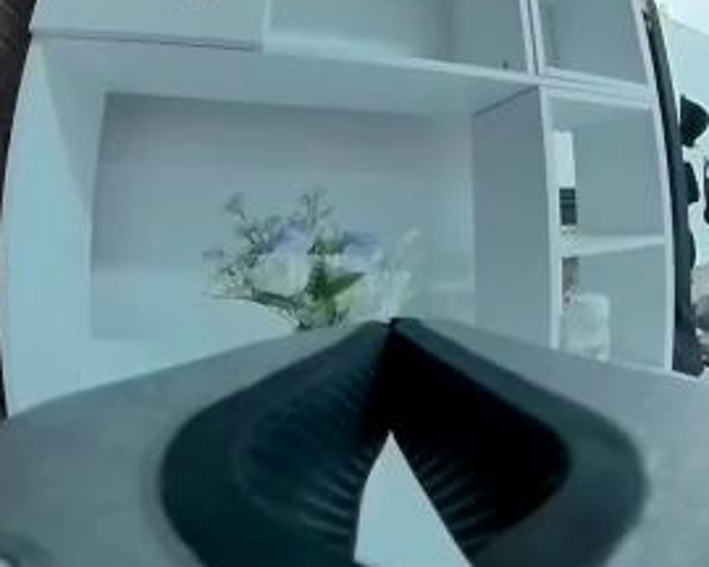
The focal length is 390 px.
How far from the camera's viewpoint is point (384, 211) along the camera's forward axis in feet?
2.569

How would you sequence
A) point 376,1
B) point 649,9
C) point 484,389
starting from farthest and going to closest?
point 649,9 > point 376,1 > point 484,389

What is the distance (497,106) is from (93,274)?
786 millimetres

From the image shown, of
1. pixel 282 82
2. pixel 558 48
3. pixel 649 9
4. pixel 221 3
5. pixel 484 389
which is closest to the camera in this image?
pixel 484 389

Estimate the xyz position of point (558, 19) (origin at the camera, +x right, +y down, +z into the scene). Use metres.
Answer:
(0.486, -0.587, 0.710)

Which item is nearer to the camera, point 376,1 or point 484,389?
point 484,389

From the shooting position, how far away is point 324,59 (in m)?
0.429

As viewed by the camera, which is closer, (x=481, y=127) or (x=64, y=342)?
(x=64, y=342)

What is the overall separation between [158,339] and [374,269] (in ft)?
1.746

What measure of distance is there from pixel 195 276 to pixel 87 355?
0.228m

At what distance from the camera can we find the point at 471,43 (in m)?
0.621

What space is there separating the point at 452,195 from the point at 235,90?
1.592 feet

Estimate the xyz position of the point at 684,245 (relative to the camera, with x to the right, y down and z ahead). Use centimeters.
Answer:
(137.1, -5.4, 139.4)

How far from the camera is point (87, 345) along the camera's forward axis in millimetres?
646

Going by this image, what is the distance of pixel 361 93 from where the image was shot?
570 millimetres

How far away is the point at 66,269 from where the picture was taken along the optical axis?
0.552 meters

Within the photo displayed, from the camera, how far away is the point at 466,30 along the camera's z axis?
629 millimetres

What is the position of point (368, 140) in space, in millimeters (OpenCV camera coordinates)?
(26, -277, 745)

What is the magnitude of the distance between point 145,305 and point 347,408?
0.717 meters

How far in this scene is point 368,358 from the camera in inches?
4.33

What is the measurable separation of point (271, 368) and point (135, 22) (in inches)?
18.36

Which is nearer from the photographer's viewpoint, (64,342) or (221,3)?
(221,3)

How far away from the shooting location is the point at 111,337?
2.239ft
